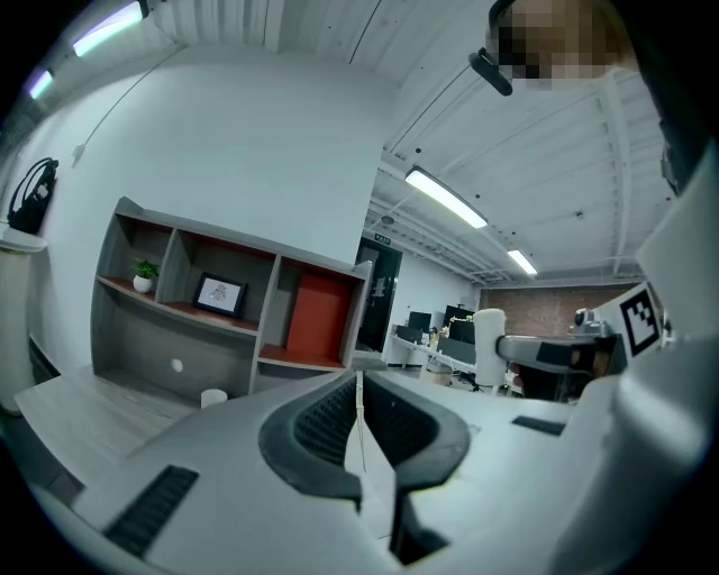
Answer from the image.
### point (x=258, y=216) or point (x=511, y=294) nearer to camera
point (x=258, y=216)

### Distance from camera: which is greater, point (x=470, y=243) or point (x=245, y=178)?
point (x=470, y=243)

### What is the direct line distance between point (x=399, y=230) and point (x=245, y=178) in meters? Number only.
3.27

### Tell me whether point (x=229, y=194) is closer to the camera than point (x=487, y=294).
yes

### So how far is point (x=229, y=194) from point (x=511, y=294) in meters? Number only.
5.91

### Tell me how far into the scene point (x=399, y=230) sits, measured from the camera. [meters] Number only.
3.41

